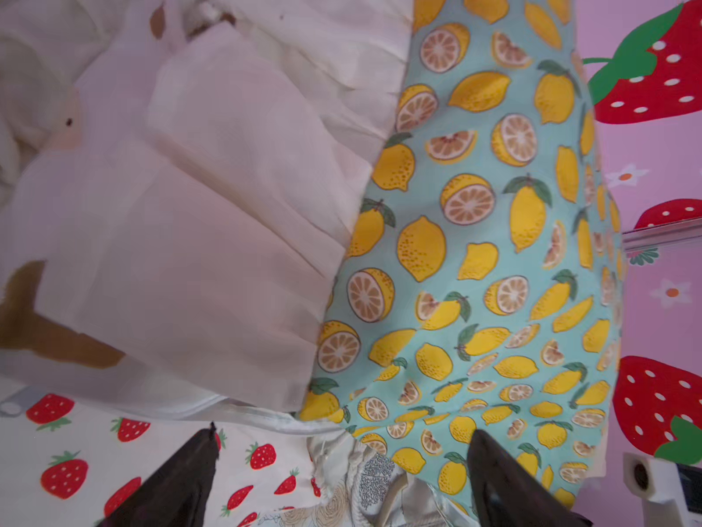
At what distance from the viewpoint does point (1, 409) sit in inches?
4.46

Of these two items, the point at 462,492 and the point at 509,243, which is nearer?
the point at 509,243

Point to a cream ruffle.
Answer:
(207,228)

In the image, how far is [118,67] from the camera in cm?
12.3

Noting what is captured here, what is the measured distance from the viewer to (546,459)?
221 millimetres

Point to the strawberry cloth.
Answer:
[71, 456]

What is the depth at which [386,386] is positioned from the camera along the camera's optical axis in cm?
13.6

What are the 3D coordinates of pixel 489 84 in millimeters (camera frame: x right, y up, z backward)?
(56, 68, -122)

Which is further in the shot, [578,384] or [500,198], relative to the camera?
[578,384]

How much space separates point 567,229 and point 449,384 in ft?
0.277

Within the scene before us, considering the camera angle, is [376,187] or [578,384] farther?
[578,384]

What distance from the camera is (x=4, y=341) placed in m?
0.091

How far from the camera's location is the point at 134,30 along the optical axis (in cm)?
13.3

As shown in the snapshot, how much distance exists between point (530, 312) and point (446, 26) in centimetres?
12.4

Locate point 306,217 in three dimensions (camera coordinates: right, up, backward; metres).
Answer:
(-0.019, 0.018, -0.124)

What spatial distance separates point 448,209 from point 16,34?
0.581ft

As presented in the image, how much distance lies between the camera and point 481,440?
0.278 ft

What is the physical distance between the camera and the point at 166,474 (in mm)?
68

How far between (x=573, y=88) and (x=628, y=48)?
43.9cm
